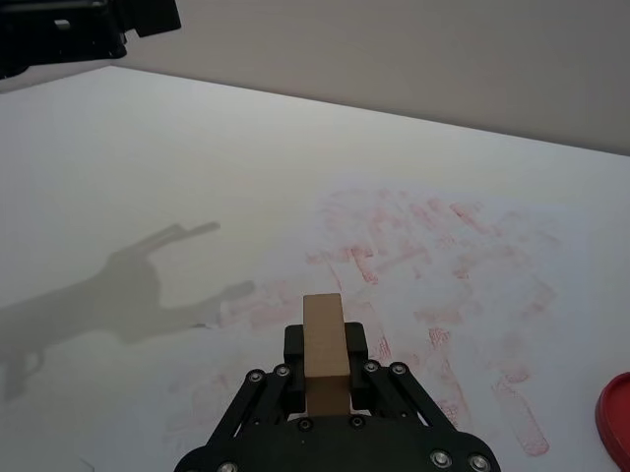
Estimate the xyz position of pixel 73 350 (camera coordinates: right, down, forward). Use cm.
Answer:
(-13.5, 6.4, 21.6)

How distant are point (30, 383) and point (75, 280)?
78 millimetres

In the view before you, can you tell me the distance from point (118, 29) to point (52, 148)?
1.208 ft

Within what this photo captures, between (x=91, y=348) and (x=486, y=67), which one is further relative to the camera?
(x=486, y=67)

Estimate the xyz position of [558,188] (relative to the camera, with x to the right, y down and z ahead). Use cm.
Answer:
(21.2, -4.2, 33.2)

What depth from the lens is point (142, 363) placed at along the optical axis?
20.8cm

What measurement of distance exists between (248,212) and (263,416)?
0.218 metres

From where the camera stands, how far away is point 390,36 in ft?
1.427

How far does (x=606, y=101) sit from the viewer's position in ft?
1.176

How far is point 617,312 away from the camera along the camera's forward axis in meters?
0.228

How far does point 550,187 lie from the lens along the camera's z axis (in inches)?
13.17

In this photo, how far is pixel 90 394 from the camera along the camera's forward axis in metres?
0.194

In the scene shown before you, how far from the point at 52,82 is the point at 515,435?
81.3 cm

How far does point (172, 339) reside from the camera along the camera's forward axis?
0.220m

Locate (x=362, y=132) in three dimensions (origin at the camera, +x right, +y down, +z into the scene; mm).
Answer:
(56, -119, 443)

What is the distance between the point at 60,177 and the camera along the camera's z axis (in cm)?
38.3

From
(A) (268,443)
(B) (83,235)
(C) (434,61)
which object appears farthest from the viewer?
(C) (434,61)

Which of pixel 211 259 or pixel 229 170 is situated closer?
pixel 211 259

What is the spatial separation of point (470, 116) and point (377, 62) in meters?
0.126

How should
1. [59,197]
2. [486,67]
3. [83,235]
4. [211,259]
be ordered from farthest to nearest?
1. [486,67]
2. [59,197]
3. [83,235]
4. [211,259]

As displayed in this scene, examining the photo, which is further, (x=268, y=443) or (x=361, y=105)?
(x=361, y=105)

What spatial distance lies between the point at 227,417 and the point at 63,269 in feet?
0.697

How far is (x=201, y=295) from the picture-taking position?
0.813 feet
